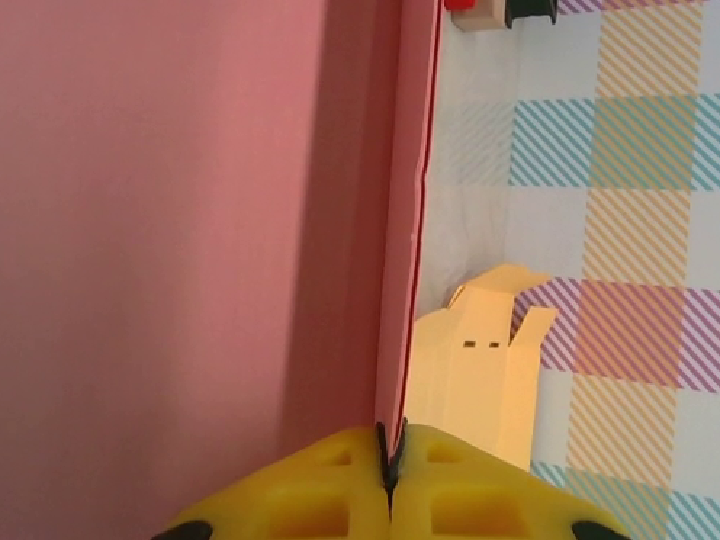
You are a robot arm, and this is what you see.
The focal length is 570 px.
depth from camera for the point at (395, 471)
The camera is 0.075 m from the point at (395, 471).
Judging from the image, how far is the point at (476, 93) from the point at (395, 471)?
0.421 m or so.
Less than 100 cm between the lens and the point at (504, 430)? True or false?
true
